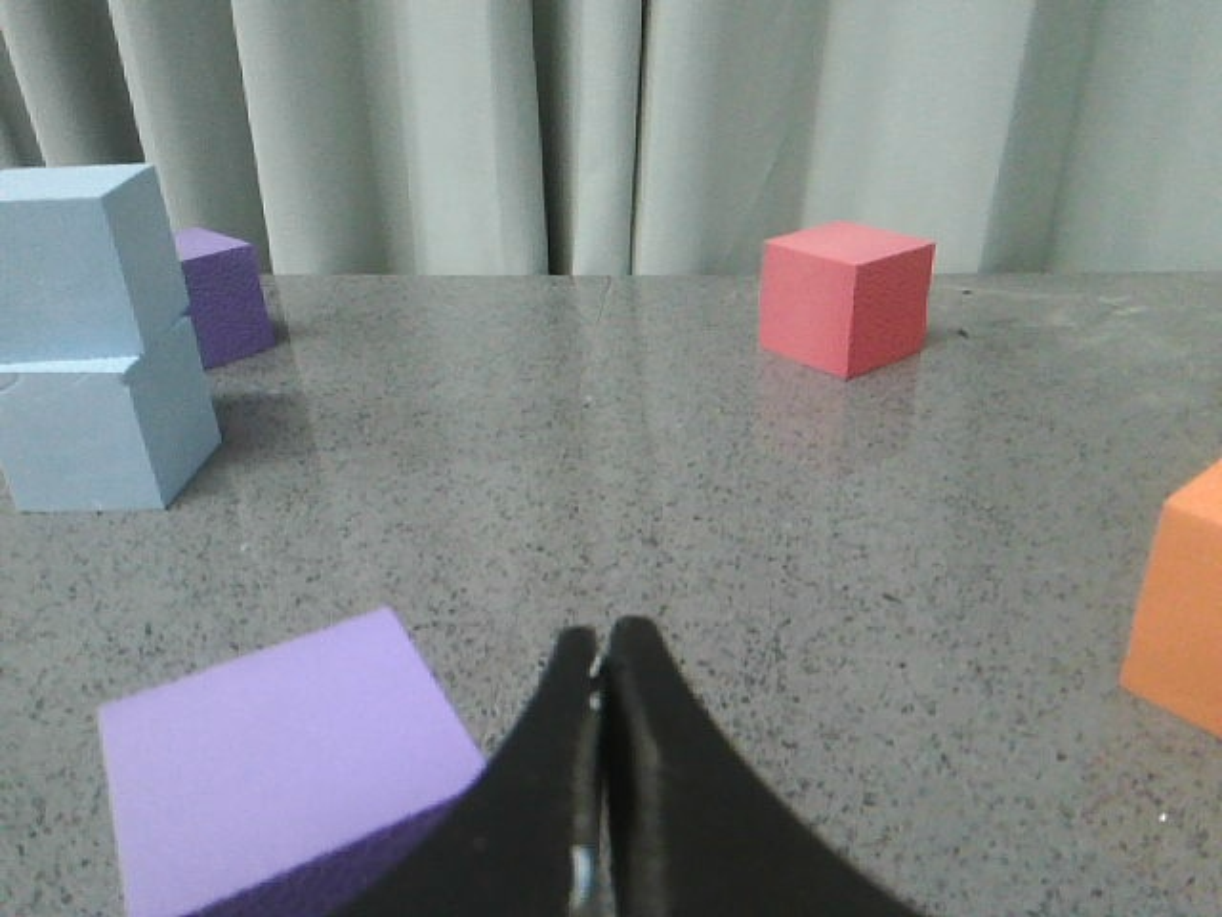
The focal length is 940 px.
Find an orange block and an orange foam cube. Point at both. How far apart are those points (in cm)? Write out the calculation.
Orange block: at (1173, 667), depth ≈ 25.7 cm
Orange foam cube: at (842, 285), depth ≈ 45.4 cm
Gap across the image ≈ 14.1 cm
Depth gap = 45.4 - 25.7 = 19.7 cm
Distance = √(gap across the image² + depth gap²) = √(14.1² + 19.7²) = 24.2 cm
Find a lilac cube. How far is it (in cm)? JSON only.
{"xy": [277, 774], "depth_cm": 17.3}
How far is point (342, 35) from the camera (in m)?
0.61
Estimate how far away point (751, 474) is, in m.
0.39
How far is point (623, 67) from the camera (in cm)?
57.6
